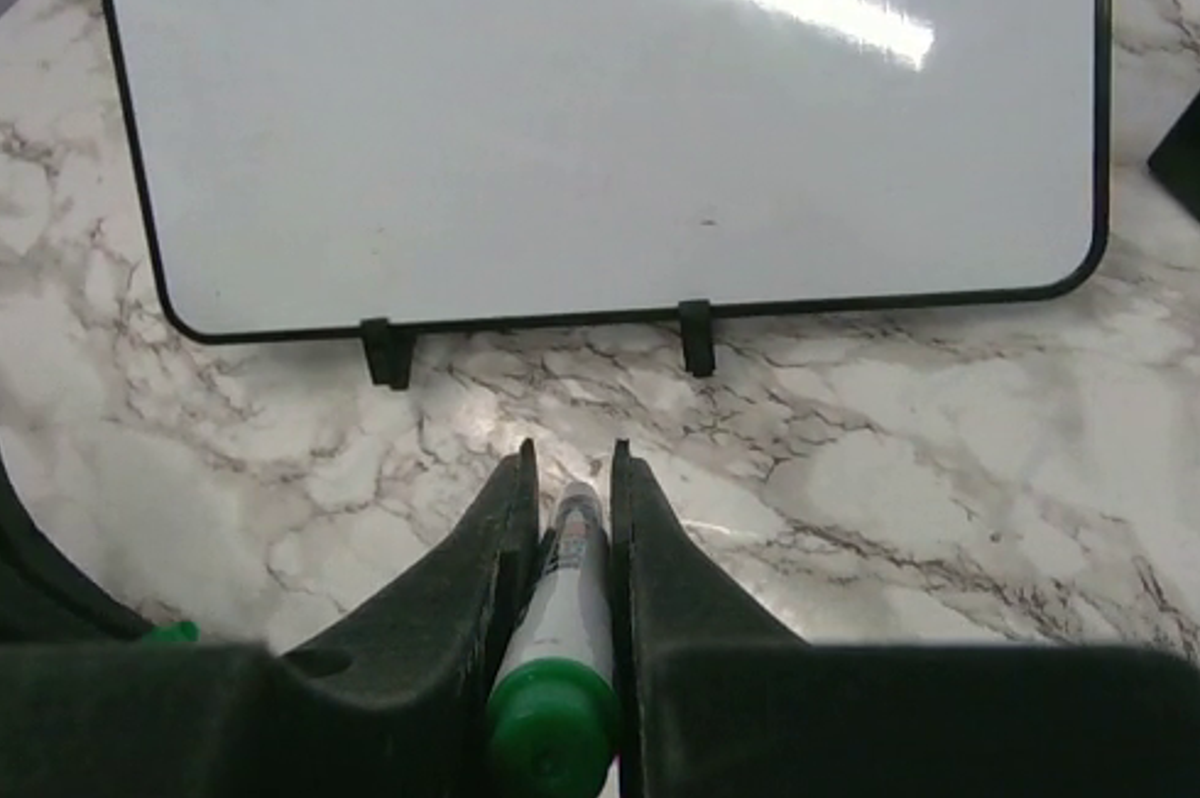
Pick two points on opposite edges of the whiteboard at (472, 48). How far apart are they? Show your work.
Actual size ≈ 41.8 cm
Endpoints: (116, 48), (1105, 48)
Apparent size = 1105 - 116 = 989 px
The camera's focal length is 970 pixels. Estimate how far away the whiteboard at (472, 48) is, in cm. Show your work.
Depth = focal length · actual size / apparent size = 970 · 41.8 / 989 = 41.0 cm
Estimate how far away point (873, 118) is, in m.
0.377
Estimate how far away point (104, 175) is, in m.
0.596
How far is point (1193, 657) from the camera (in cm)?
33.0
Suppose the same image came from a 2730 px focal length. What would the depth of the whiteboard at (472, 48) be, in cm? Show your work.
Depth = focal length · actual size / apparent size = 2730 · 41.8 / 989 = 115.4 cm
